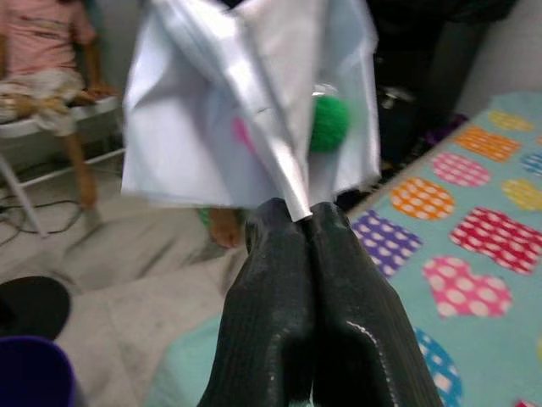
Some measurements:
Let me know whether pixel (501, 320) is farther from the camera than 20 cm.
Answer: yes
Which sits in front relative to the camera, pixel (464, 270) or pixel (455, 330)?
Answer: pixel (455, 330)
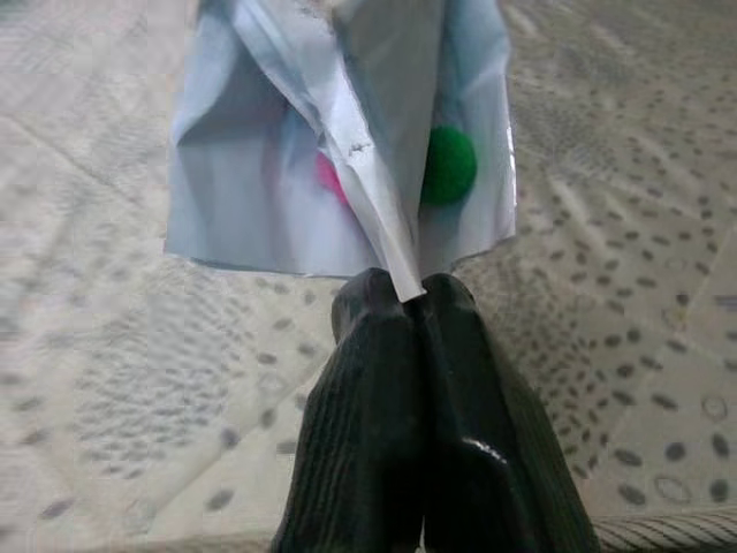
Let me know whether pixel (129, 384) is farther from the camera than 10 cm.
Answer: yes
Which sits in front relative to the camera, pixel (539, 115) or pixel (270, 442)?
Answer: pixel (270, 442)
